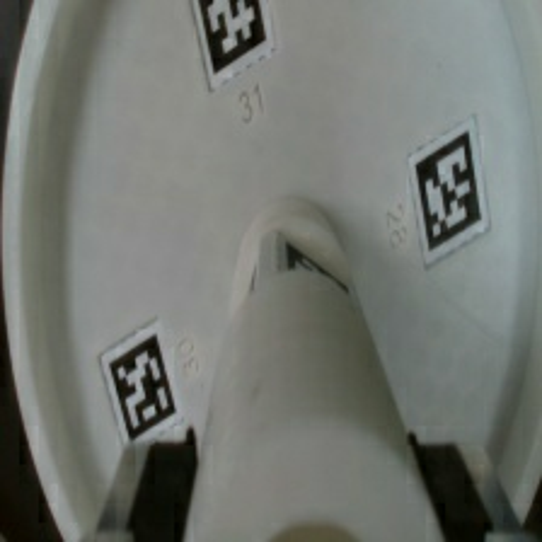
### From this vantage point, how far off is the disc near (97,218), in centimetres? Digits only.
14.5

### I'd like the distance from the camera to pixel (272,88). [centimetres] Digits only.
13.9

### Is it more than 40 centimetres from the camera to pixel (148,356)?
No.

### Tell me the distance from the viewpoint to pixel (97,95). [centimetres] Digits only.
13.9

